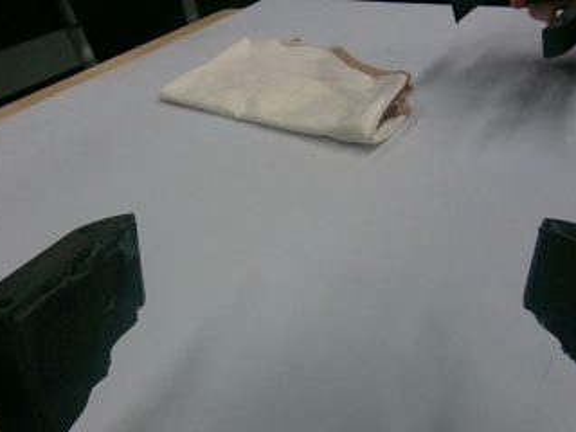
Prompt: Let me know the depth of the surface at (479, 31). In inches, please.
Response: The surface at (479, 31) is at a depth of 17.2 inches.

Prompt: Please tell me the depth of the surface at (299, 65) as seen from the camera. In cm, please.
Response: From the viewpoint of this photo, the surface at (299, 65) is 38.7 centimeters away.

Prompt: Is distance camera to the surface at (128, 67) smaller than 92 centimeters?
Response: yes

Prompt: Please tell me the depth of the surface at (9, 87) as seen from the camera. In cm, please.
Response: Relative to the camera, the surface at (9, 87) sits at a depth of 151.2 centimeters.

